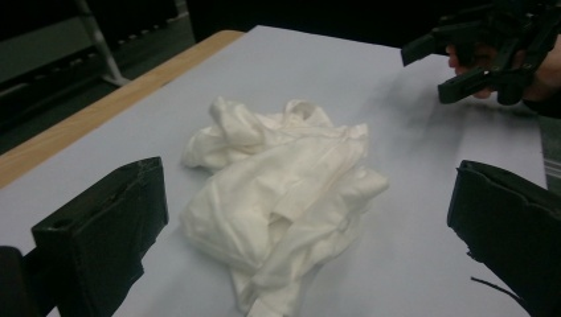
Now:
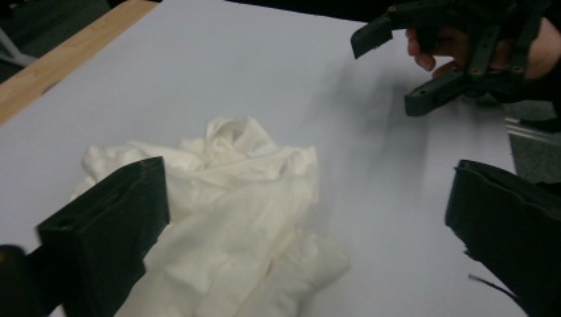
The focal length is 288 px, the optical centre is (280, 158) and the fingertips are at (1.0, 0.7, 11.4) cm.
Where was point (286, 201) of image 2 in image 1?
[343, 149]
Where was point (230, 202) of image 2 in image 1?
[303, 144]
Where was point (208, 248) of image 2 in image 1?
[285, 171]
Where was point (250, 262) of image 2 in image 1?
[315, 183]
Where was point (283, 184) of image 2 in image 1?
[342, 140]
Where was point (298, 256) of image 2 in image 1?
[351, 176]
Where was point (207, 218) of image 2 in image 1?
[287, 149]
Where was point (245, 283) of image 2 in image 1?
[310, 196]
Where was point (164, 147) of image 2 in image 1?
[257, 113]
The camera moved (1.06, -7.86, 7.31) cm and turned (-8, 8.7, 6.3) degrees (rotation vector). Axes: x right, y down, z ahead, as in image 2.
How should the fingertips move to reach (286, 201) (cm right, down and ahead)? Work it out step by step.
In image 1: (343, 149)
Lens distortion: small
With the camera's turn undone = (343, 149) rotated by (8, -8.7, -6.3) degrees = (295, 104)
Disparity in y = 104 − 201 = -97 px
Pixels from centre = 104 − 158 = -54 px
Depth = (focal length × move down − pixels from centre × move ahead) ÷ disparity = (288 × (-7.86) − (-54) × 7.31) ÷ (-97) = (-2263.68 − (-394.74)) ÷ (-97) = -1868.94 ÷ (-97) = 19.3 cm
Right of the camera = (x − centre x) × depth ÷ focal length = (286 − 280) × 19.3 ÷ 288 = 0.4 cm
Down from the camera = (y − centre y) × depth ÷ focal length = (201 − 158) × 19.3 ÷ 288 = 2.9 cm
From the fingertips = (right, down, depth) − fingertips = (0.4, 2.9, 19.3) − (1.0, 0.7, 11.4) = (-0.6, 2.2, 7.9) cm
Between the fingers? no
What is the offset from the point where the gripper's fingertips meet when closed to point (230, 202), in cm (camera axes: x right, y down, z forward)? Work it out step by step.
In image 1: (303, 144)
Lens distortion: small
With the camera's turn undone = (303, 144) rotated by (8, -8.7, -6.3) degrees = (255, 103)
Disparity in y = 103 − 202 = -99 px
Pixels from centre = 103 − 158 = -55 px
Depth = (focal length × move down − pixels from centre × move ahead) ÷ disparity = (288 × (-7.86) − (-55) × 7.31) ÷ (-99) = (-2263.68 − (-402.05)) ÷ (-99) = -1861.63 ÷ (-99) = 18.8 cm
Right of the camera = (x − centre x) × depth ÷ focal length = (230 − 280) × 18.8 ÷ 288 = -3.3 cm
Down from the camera = (y − centre y) × depth ÷ focal length = (202 − 158) × 18.8 ÷ 288 = 2.9 cm
From the fingertips = (right, down, depth) − fingertips = (-3.3, 2.9, 18.8) − (1.0, 0.7, 11.4) = (-4.3, 2.2, 7.4) cm
Between the fingers? no
